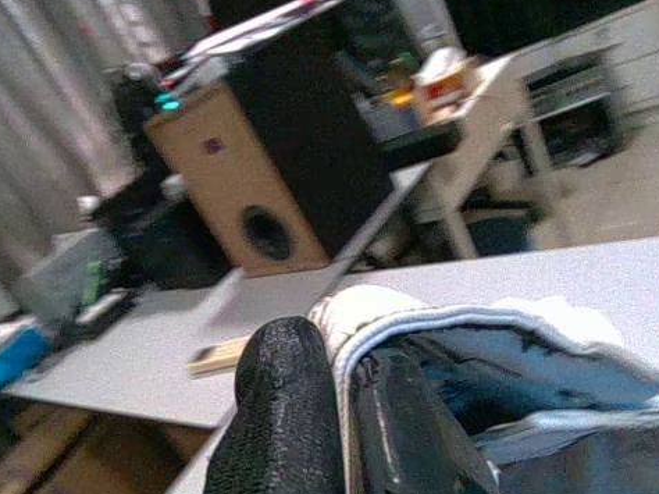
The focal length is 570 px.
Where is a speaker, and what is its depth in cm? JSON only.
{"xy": [271, 148], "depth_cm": 82.4}
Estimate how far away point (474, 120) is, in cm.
116.6
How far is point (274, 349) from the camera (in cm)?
8.0
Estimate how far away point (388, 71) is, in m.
1.109
